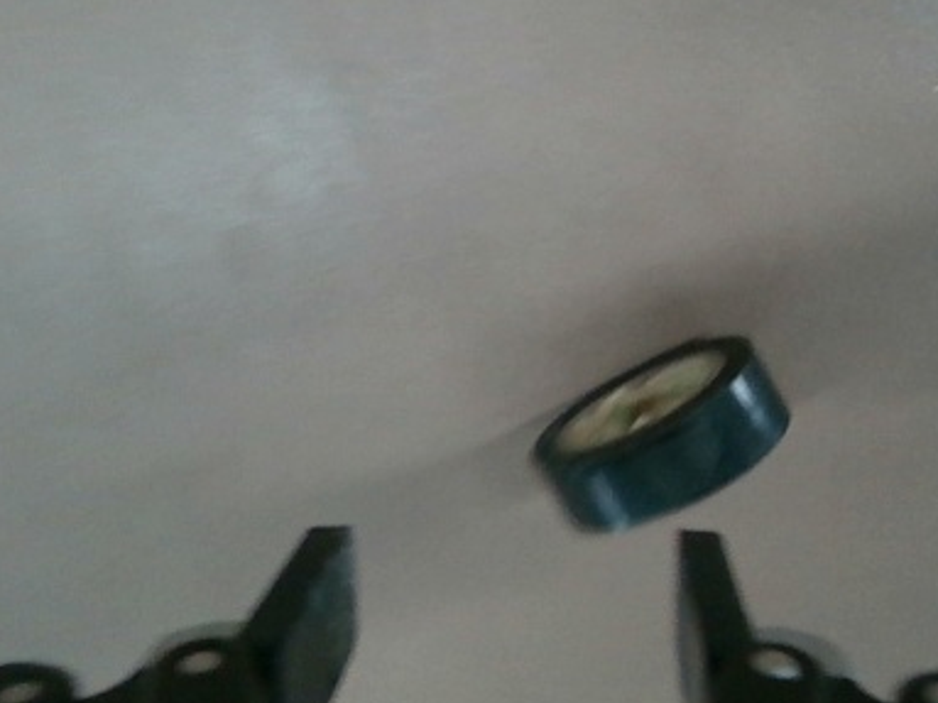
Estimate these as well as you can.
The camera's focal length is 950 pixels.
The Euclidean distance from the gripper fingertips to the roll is 0.048 m.
